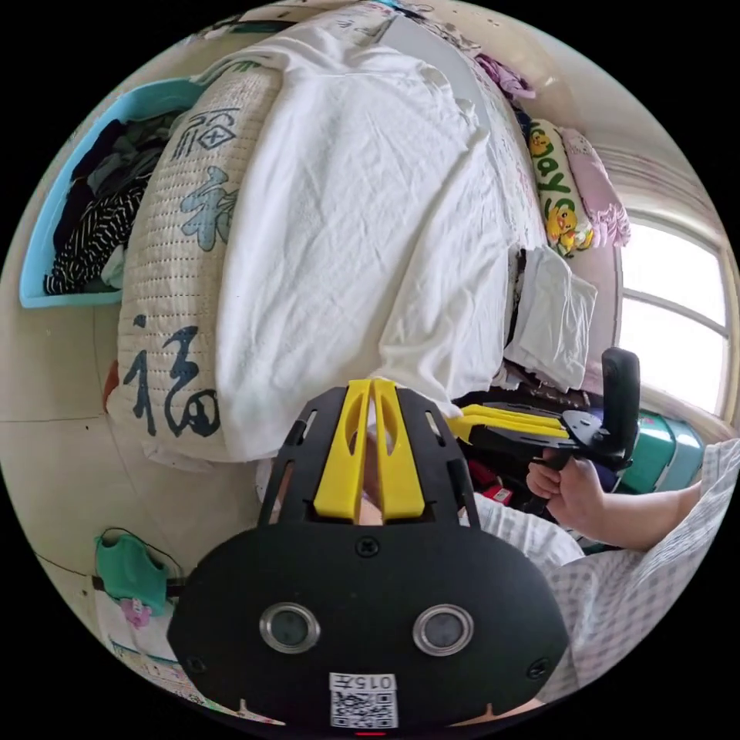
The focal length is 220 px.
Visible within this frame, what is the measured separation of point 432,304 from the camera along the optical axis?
29.9 cm

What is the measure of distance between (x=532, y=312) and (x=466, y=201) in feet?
1.409

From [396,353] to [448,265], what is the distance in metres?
0.178

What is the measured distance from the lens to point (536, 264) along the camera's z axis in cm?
53.3

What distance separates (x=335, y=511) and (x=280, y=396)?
16.5 cm

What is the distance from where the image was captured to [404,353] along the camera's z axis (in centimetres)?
28.7

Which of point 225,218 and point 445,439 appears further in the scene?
point 225,218

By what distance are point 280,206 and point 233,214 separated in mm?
44

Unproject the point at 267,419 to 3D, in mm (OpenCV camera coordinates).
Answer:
(-104, 41, 199)

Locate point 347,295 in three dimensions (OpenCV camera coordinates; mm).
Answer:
(-27, -88, 221)

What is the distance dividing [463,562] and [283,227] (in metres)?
0.247

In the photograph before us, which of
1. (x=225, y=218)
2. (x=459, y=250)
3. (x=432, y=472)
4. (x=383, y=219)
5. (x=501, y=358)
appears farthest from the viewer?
(x=501, y=358)

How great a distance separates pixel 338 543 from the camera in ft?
0.153

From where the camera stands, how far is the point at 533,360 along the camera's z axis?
0.583m

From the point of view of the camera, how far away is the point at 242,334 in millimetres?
165

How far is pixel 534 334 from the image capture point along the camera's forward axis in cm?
56.2

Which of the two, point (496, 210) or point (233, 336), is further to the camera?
point (496, 210)

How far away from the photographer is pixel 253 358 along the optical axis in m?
0.177

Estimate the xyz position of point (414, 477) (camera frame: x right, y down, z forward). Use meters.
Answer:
(0.015, 0.035, 0.070)

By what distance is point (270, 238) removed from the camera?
159 mm

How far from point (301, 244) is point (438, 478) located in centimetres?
21.5

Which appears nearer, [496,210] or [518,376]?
[496,210]

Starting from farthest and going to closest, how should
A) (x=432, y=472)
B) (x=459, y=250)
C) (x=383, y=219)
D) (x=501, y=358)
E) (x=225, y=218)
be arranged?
1. (x=501, y=358)
2. (x=459, y=250)
3. (x=383, y=219)
4. (x=225, y=218)
5. (x=432, y=472)
